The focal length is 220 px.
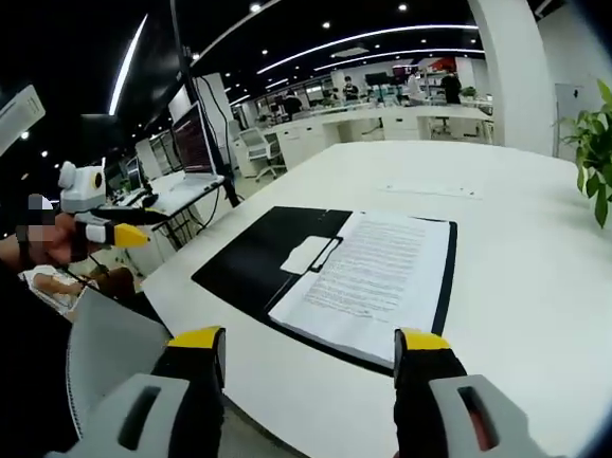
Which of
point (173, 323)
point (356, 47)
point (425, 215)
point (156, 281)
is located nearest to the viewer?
point (173, 323)

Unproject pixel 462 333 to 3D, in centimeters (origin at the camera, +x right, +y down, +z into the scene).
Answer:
(19.2, 12.7, 20.3)

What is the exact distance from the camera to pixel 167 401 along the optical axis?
0.060 metres

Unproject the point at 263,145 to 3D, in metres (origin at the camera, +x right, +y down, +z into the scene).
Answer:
(-0.642, -1.263, 3.172)

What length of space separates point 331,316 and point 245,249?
0.294 metres

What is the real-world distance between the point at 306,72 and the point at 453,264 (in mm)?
6408

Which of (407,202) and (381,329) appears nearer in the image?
(381,329)

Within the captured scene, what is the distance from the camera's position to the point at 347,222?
18.36 inches

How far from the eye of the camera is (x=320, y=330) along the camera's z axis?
0.861 feet

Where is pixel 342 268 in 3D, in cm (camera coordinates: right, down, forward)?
(5.9, 6.3, 35.6)

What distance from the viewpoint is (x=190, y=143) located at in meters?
0.645

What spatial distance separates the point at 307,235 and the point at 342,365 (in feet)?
0.985

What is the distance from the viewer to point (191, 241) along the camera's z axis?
2.056 feet

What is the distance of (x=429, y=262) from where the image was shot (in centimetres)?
30.8

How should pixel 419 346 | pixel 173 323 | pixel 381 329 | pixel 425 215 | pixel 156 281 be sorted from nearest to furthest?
1. pixel 419 346
2. pixel 381 329
3. pixel 173 323
4. pixel 425 215
5. pixel 156 281

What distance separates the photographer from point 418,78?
3503mm

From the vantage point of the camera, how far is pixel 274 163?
139.34 inches

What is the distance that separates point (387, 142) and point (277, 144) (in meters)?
2.508

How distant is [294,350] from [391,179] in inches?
21.58

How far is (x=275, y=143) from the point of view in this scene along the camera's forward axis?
3188mm

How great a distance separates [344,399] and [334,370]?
40mm

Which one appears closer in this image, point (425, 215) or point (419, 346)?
point (419, 346)

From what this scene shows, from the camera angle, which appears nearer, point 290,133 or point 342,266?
point 342,266
